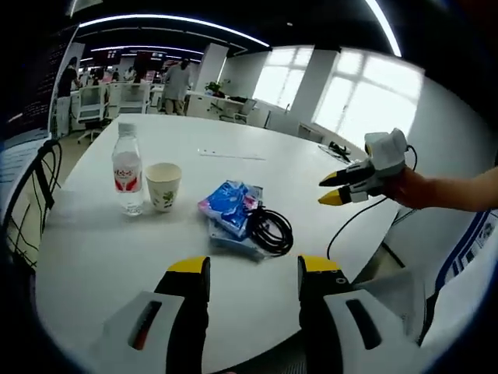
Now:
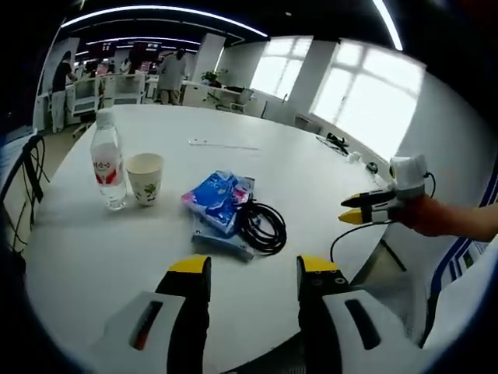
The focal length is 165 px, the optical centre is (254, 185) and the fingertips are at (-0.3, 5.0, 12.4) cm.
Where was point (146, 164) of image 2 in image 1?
[166, 172]
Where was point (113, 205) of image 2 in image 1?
[131, 210]
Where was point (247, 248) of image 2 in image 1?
[259, 249]
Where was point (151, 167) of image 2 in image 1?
[170, 175]
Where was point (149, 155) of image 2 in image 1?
[166, 164]
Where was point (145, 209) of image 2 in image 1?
[162, 215]
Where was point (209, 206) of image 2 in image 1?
[224, 211]
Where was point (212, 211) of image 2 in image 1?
[226, 216]
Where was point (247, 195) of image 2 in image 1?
[257, 202]
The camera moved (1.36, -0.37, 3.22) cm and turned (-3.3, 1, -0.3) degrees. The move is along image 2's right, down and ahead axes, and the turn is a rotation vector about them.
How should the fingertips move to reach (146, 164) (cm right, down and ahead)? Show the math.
Match in image 1: (166, 172)
Lens distortion: too large to triangulate
Depth ≈ 25.6 cm
Right of the camera ≈ -19.9 cm
Down from the camera ≈ -4.0 cm
From the fingertips = (right, down, depth) - fingertips = (-19.9, -4.0, 25.6) - (-0.3, 5.0, 12.4) = (-19.6, -9.0, 13.2) cm
Between the fingers? no
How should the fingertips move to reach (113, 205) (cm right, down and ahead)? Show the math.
Match in image 1: (131, 210)
Lens distortion: too large to triangulate
Depth ≈ 21.5 cm
Right of the camera ≈ -25.3 cm
Down from the camera ≈ 3.5 cm
From the fingertips = (right, down, depth) - fingertips = (-25.3, 3.5, 21.5) - (-0.3, 5.0, 12.4) = (-25.0, -1.5, 9.1) cm
Between the fingers? no
